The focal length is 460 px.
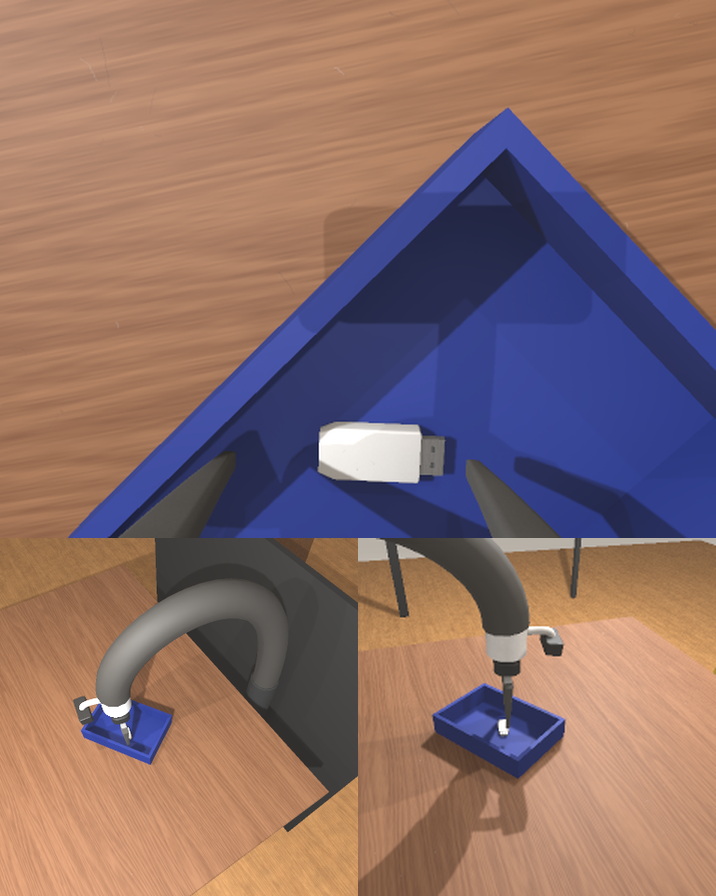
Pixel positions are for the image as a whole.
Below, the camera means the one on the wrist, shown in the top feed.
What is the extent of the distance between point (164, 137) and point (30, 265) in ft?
0.232

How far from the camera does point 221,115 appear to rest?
0.169 meters

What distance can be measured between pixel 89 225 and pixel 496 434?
172 millimetres

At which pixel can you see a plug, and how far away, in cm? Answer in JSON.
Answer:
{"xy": [379, 452], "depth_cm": 17.1}

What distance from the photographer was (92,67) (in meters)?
0.167

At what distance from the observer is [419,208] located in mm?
129

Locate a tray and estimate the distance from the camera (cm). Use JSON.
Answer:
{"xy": [470, 363], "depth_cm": 17.4}

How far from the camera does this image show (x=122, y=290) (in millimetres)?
176

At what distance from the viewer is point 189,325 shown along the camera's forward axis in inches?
6.98

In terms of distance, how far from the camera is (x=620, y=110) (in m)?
0.166

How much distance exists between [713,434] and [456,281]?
109 mm

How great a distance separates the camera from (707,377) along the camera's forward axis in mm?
144

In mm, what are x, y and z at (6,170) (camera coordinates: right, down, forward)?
(-130, -37, 172)

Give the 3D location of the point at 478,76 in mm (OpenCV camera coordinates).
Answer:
(43, -69, 166)

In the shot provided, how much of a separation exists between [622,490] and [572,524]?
2.3 cm

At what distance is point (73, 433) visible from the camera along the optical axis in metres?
0.183
